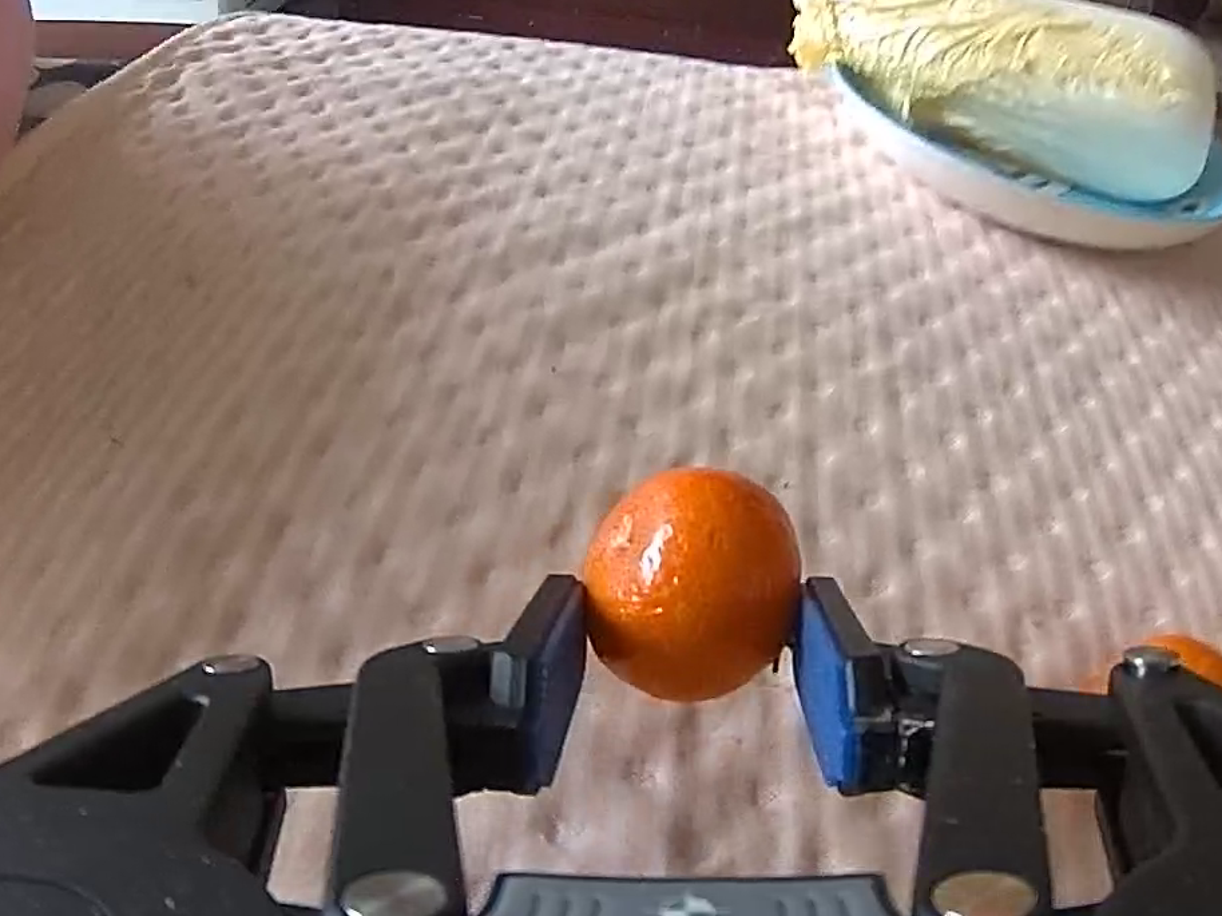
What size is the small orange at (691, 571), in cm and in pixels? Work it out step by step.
True span ≈ 3.5 cm
Opposite edges: (691, 467), (691, 701)
Span in the image = 701 − 467 = 234 px
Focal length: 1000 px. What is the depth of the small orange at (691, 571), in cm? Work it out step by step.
Depth = focal length × true span / span in the image = 1000 × 3.5 / 234 = 15.0 cm
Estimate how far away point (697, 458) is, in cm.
26.1
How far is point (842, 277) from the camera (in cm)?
34.4
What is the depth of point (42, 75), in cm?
40.7
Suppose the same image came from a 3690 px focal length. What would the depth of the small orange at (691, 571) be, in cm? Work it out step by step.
Depth = focal length × true span / span in the image = 3690 × 3.5 / 234 = 55.2 cm
